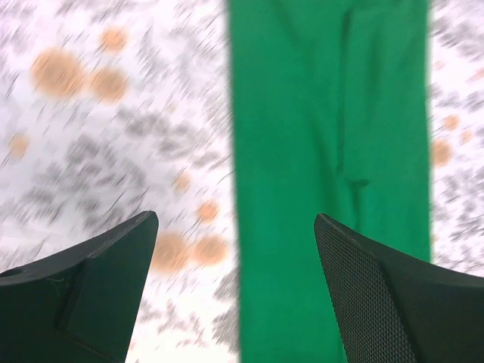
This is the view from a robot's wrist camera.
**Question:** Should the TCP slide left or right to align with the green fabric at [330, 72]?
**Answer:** right

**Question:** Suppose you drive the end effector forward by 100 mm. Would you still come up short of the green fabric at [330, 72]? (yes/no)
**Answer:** yes

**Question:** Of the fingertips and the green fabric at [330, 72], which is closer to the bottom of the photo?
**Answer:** the fingertips

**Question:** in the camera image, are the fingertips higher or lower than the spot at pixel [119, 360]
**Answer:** higher

